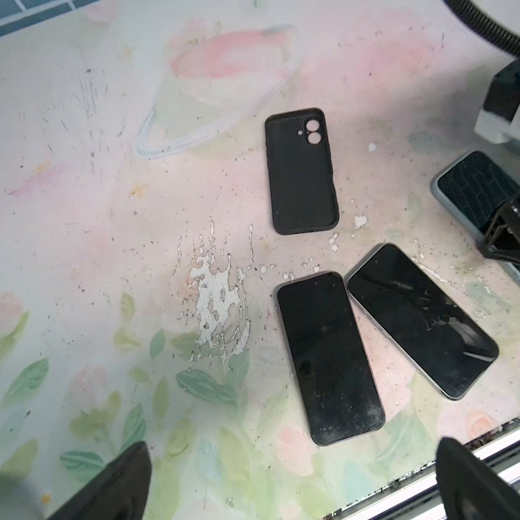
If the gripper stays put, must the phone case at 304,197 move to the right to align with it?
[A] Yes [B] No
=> B
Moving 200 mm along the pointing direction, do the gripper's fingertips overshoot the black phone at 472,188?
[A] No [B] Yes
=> A
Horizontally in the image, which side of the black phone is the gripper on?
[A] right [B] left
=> B
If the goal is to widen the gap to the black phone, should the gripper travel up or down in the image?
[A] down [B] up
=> A
